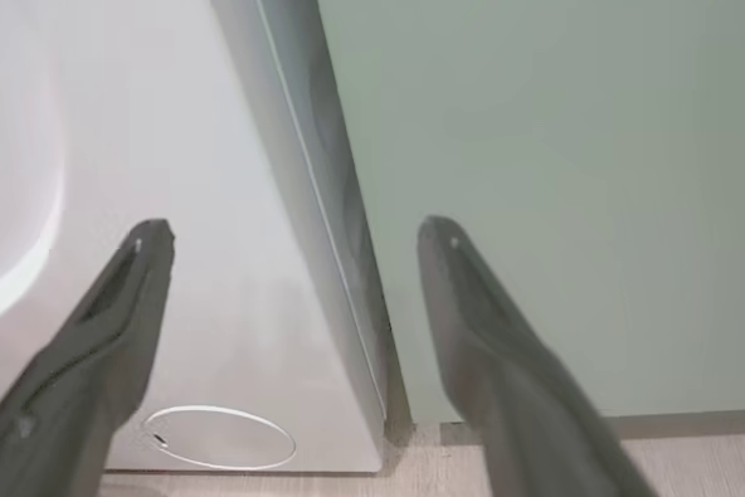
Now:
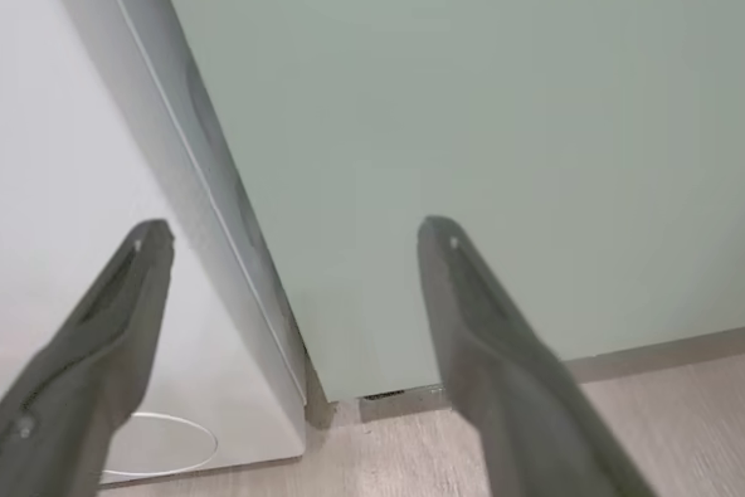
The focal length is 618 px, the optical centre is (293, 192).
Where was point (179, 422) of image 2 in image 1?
[255, 420]
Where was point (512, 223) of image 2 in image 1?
[644, 266]
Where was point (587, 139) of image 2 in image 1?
[744, 185]
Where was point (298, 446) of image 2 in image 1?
[375, 461]
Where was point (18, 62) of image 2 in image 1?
[161, 60]
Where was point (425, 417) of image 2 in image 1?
hidden
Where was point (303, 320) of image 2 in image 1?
[402, 339]
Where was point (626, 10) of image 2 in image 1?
out of view
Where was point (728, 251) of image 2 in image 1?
out of view
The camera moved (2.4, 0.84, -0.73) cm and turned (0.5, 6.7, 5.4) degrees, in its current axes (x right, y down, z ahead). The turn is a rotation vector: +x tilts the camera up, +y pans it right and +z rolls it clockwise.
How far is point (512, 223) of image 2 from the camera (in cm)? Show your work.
In image 1: (644, 266)
Lens distortion: small
With the camera's turn undone = (644, 266) rotated by (-0.5, -6.7, -5.4) degrees = (560, 239)
Disparity in x = 560 - 512 = 48 px
Pixels from centre = 560 - 293 = 267 px
Depth = (focal length · move right - pixels from centre · move ahead) / disparity = (618 · 2.4 - 267 · (-0.73)) / 48 = (1483.2 - (-194.91)) / 48 = 1678.11 / 48 = 35.0 cm
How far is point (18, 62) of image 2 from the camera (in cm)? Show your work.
In image 1: (161, 60)
Lens distortion: small
With the camera's turn undone = (161, 60) rotated by (-0.5, -6.7, -5.4) degrees = (71, 78)
Disparity in x = 71 - 18 = 53 px
Pixels from centre = 71 - 293 = -222 px
Depth = (focal length · move right - pixels from centre · move ahead) / disparity = (618 · 2.4 - (-222) · (-0.73)) / 53 = (1483.2 - 162.06) / 53 = 1321.14 / 53 = 24.9 cm
